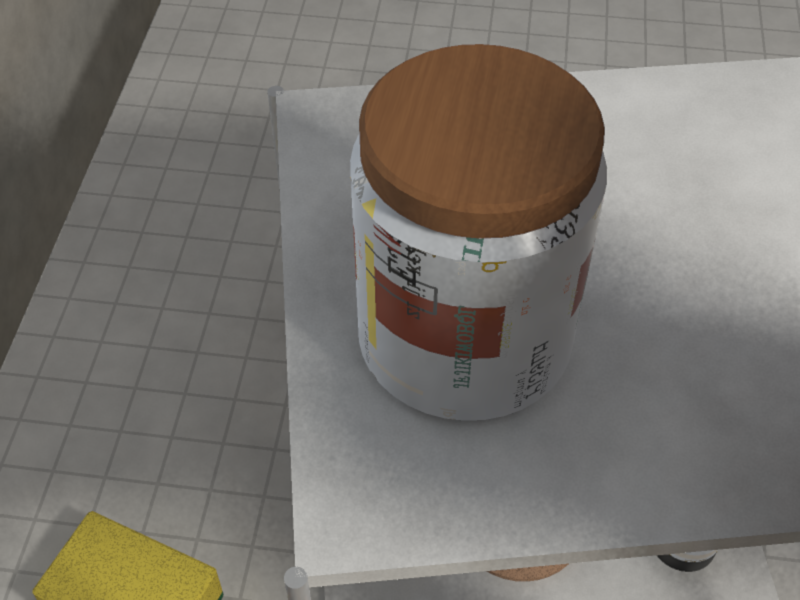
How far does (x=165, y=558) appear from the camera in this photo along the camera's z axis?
688mm

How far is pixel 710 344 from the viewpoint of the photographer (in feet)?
1.437

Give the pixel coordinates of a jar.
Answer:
(474,227)

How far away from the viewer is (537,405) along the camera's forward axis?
42.0cm

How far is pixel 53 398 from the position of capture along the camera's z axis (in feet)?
2.650

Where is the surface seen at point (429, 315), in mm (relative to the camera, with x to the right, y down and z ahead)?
(10, 5, 363)

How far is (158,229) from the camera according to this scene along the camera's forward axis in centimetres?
91.1

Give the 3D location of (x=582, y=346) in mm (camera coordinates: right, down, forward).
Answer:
(73, 19, 437)

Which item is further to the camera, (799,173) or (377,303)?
(799,173)

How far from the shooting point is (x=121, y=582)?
67.8 centimetres

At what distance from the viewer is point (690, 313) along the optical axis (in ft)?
1.468

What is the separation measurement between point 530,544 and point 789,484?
0.324 ft

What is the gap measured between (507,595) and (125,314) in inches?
14.48

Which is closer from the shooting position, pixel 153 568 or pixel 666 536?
pixel 666 536

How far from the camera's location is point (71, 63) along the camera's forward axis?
1.211 meters

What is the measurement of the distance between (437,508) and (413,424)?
36 millimetres

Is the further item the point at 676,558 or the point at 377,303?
the point at 676,558

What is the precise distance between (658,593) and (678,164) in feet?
1.066
